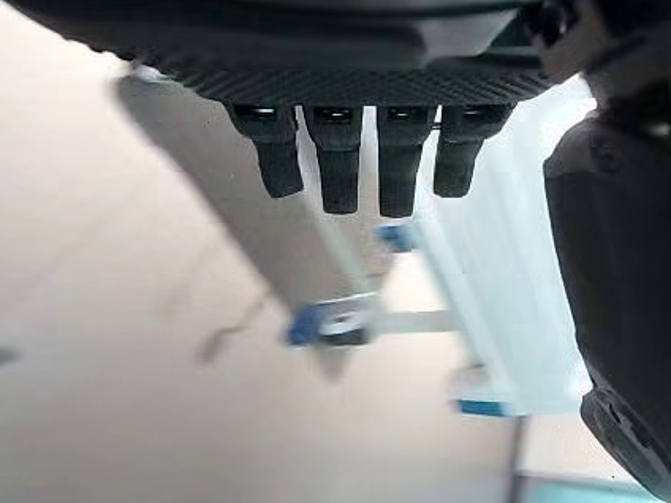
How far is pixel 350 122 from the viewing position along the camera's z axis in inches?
4.37

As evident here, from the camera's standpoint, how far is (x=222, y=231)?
2.926ft

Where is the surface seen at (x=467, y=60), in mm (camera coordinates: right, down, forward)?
(18, -26, 65)

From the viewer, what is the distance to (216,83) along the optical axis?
77 millimetres

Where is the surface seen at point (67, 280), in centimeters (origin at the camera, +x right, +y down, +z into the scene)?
(-36.1, 3.9, 68.5)

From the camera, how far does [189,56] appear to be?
0.064 meters

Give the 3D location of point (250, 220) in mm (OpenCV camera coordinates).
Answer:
(-162, -63, 948)

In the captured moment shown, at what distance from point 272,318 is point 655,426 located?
932 millimetres

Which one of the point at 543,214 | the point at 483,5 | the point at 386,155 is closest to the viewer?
the point at 483,5

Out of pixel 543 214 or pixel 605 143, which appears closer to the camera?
pixel 605 143

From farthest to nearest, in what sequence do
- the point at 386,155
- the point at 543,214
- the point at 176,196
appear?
the point at 176,196 > the point at 543,214 > the point at 386,155

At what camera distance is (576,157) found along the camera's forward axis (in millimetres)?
59

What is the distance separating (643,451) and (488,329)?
0.643 meters

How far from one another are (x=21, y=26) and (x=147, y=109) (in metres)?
0.181

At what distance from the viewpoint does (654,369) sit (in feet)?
0.197

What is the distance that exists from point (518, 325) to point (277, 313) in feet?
1.668

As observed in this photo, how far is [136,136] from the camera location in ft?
2.540

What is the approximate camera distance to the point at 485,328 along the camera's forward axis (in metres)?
0.684

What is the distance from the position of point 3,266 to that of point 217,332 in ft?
1.090

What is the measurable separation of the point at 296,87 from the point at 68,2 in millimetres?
31

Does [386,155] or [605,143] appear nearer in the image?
[605,143]

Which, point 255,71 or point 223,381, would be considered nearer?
point 255,71

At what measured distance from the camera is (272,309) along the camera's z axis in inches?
38.39
